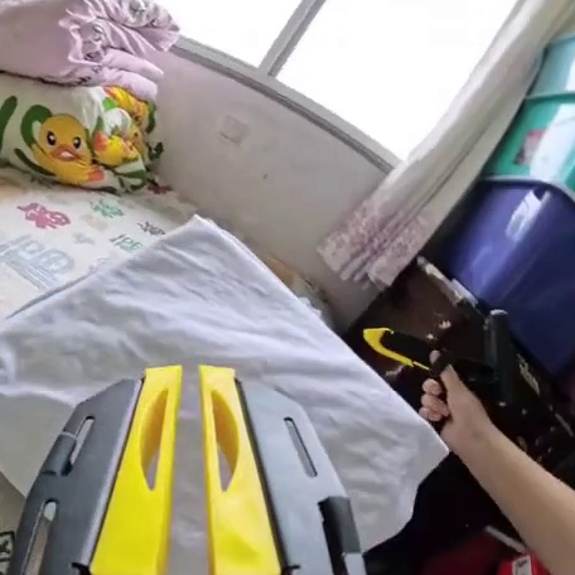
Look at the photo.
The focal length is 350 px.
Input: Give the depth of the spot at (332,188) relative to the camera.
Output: about 1.62 meters
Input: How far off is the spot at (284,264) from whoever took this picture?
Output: about 1.72 meters
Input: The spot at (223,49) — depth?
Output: about 1.70 meters
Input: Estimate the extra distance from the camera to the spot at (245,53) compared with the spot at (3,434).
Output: about 1.52 meters
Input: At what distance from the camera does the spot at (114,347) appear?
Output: about 0.32 meters
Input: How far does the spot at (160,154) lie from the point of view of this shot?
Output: about 1.62 meters
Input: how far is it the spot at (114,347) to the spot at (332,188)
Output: about 1.44 meters
